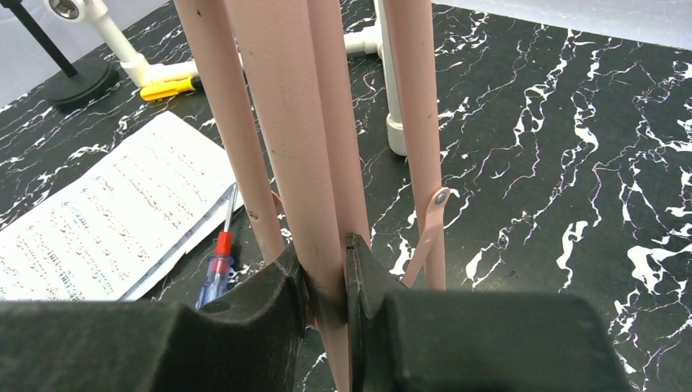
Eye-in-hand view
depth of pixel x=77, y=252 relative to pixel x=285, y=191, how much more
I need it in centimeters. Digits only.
28.5
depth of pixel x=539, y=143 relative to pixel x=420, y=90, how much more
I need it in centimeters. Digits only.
22.4
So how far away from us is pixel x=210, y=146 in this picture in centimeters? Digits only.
43.7
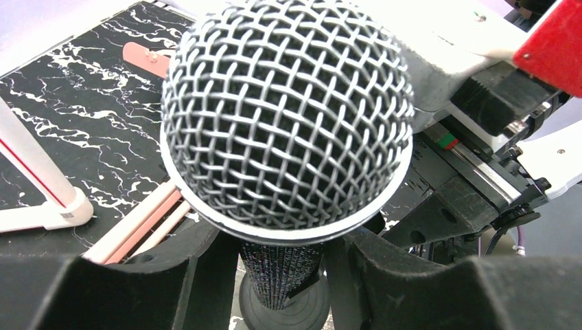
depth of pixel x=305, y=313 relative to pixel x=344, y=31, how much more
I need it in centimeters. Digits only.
29.1
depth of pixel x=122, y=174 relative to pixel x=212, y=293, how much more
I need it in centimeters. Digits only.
32.3
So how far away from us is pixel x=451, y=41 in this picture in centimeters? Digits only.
7.3
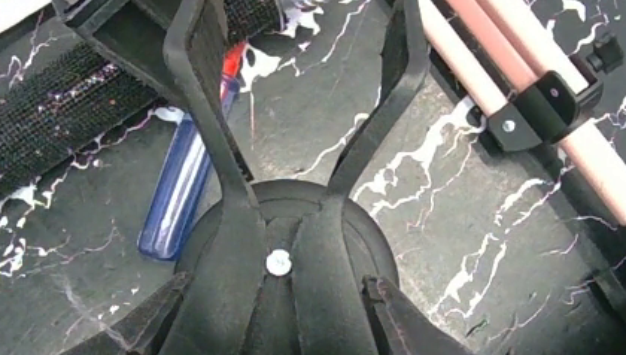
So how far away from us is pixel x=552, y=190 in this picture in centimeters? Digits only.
34.4
